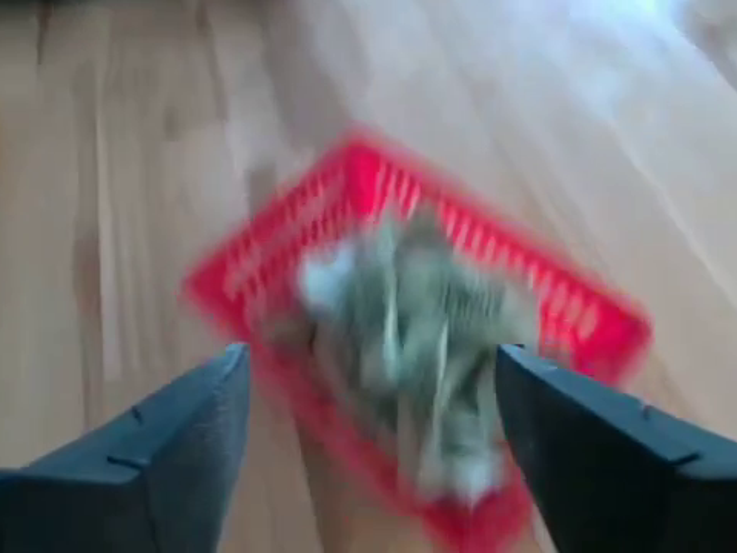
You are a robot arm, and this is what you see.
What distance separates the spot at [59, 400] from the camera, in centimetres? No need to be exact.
24
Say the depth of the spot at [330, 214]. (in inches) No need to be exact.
9
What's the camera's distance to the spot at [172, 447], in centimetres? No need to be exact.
6
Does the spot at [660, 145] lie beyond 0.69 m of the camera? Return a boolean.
False
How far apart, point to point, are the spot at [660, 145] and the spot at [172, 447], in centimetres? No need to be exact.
33
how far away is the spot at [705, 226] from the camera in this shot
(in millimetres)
275
